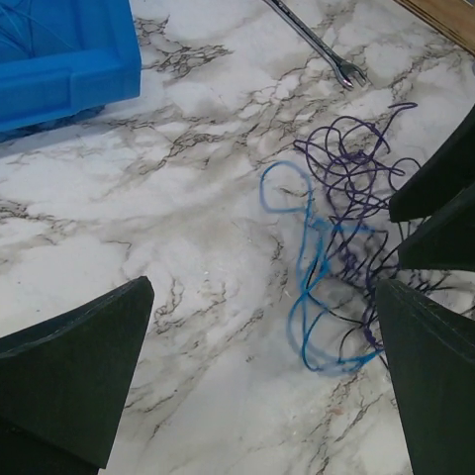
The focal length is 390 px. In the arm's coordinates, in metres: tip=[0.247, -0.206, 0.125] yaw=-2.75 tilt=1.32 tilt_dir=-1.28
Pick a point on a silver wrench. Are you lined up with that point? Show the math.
Silver wrench: pixel (344, 69)
Going straight down, the gripper lands at: (212, 339)
Gap right in the image ≈ 0.106 m
Gap up in the image ≈ 0.257 m
Image right, in the arm's axes = (cos(yaw), sin(yaw)) = (cos(-2.75), sin(-2.75)) = (-0.924, -0.382)
Image up, in the arm's axes = (-sin(yaw), cos(yaw)) = (0.382, -0.924)
Move = gap right · image right + gap up · image up = 0.106 · (-0.924, -0.382) + 0.257 · (0.382, -0.924) = (0.000, -0.278) m
New position = tip + move = (0.247, -0.206) + (0.000, -0.278) = (0.247, -0.484) m
Distance to move = √(0.000² + (-0.278)²) = 0.278 m
Lined up (within 0.02 m)? 0.278 ≥ 0.02, so no
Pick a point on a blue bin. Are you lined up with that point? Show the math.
Blue bin: pixel (46, 59)
Going straight down, the gripper lands at: (212, 339)
Gap right in the image ≈ -0.112 m
Gap up in the image ≈ 0.130 m
Image right, in the arm's axes = (cos(yaw), sin(yaw)) = (cos(-2.75), sin(-2.75)) = (-0.924, -0.382)
Image up, in the arm's axes = (-sin(yaw), cos(yaw)) = (0.382, -0.924)
Move = gap right · image right + gap up · image up = -0.112 · (-0.924, -0.382) + 0.130 · (0.382, -0.924) = (0.153, -0.077) m
New position = tip + move = (0.247, -0.206) + (0.153, -0.077) = (0.400, -0.283) m
Distance to move = √(0.153² + (-0.077)²) = 0.171 m
Lined up (within 0.02 m)? 0.171 ≥ 0.02, so no
